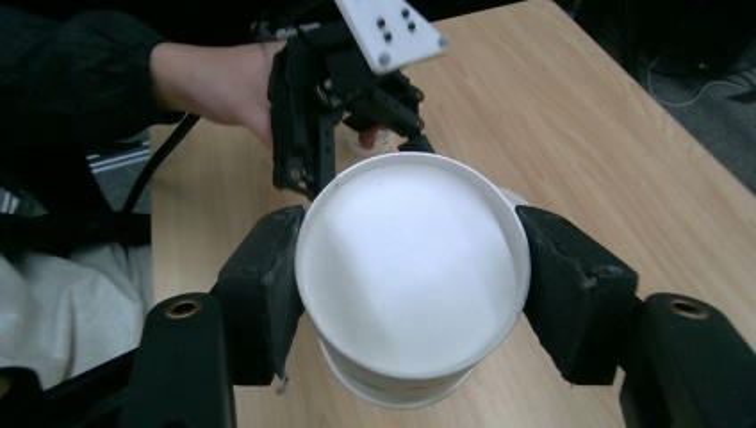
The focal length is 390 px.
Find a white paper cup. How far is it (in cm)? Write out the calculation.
Position in the image: (412, 263)
Edge pixels: (323, 192), (489, 352)
Span in pixels = √((489 − 323)² + (352 − 192)²) = 231 px
Physical span ≈ 4.9 cm
Depth = focal length × physical span ÷ span in pixels = 390 × 4.9 ÷ 231 = 8.3 cm
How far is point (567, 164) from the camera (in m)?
0.424
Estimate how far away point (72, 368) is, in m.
0.299
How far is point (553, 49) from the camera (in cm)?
52.7
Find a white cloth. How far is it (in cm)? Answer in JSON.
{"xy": [73, 298], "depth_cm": 33.0}
